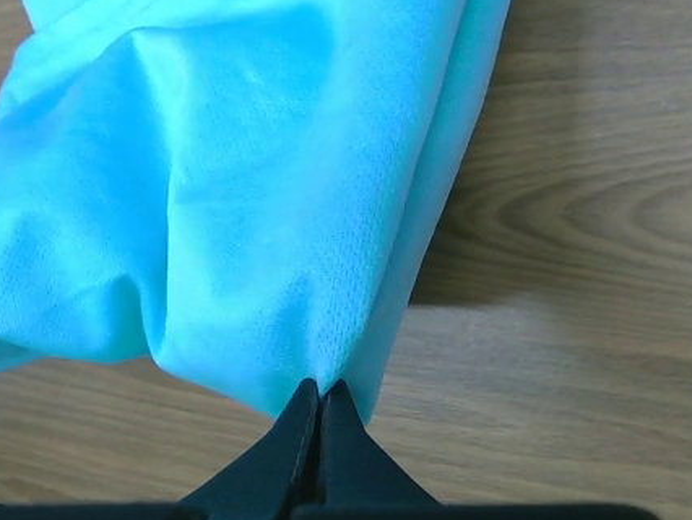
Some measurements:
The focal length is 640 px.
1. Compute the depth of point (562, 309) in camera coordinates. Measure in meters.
0.208 meters
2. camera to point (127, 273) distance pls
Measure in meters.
0.195 meters
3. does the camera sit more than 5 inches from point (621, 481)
yes
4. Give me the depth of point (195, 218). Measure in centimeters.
17.1 centimeters
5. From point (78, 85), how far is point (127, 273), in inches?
2.5 inches
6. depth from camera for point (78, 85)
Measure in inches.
8.2 inches
